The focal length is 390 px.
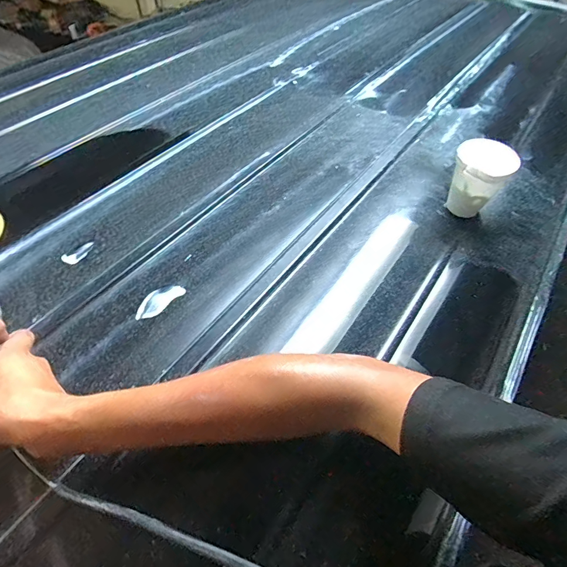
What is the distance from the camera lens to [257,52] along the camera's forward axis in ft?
3.286

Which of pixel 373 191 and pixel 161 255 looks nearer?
pixel 161 255

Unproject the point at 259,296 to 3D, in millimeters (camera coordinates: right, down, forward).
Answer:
(-30, 16, 487)

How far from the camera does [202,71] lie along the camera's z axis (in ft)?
2.990

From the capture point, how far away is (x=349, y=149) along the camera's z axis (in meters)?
0.683

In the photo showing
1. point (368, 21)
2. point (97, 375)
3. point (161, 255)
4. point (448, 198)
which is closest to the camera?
point (97, 375)

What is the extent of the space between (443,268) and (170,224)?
389 mm

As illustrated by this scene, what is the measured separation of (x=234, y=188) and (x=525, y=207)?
0.444 meters

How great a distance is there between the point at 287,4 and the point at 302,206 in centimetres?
115.5

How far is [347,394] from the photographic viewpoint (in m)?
0.310

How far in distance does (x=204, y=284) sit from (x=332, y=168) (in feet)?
0.998

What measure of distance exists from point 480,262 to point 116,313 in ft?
1.561

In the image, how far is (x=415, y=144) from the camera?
69.2 centimetres

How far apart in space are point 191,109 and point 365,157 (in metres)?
0.370

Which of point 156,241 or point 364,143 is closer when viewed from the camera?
point 156,241

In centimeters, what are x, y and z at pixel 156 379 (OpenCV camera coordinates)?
(-13.8, 10.3, 42.5)

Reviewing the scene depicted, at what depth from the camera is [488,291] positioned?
0.546 m

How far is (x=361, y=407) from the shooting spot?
1.012ft

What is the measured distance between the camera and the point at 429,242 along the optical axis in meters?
0.555

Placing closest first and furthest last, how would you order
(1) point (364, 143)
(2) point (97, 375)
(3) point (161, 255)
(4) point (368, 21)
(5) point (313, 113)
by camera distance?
(2) point (97, 375) → (3) point (161, 255) → (1) point (364, 143) → (5) point (313, 113) → (4) point (368, 21)

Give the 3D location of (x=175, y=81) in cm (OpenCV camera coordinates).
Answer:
(-24.7, -46.2, 89.8)

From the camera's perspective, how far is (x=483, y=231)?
56.3 centimetres

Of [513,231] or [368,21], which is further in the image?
[368,21]
